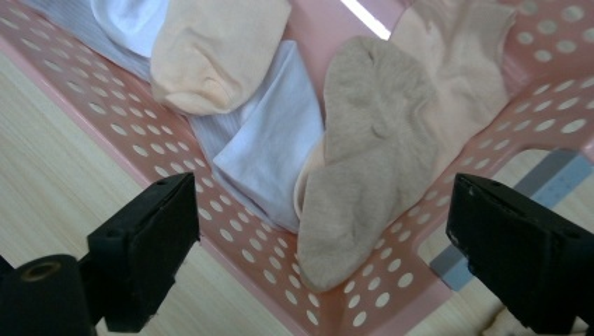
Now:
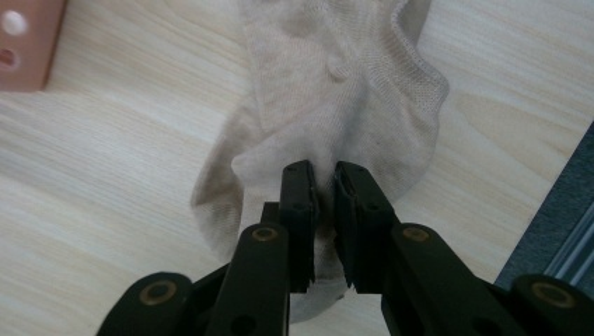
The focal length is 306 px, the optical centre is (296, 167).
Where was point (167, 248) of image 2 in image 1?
out of view
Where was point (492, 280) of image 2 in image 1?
out of view
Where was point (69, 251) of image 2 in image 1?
out of view
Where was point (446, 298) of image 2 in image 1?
on the gripper
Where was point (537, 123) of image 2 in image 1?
out of view
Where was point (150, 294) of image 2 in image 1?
on the gripper
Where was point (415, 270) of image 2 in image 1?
on the gripper
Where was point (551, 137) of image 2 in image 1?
out of view
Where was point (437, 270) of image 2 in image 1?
on the gripper
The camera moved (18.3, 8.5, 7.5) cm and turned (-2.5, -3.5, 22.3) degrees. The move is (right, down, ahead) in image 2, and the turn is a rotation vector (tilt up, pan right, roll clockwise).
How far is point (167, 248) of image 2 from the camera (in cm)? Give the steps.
Same point in image 1: out of view, so can't triangulate
Depth by eye ≈ 15.6 cm
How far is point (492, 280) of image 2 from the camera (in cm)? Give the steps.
Same point in image 1: out of view, so can't triangulate
Depth by eye ≈ 14.7 cm
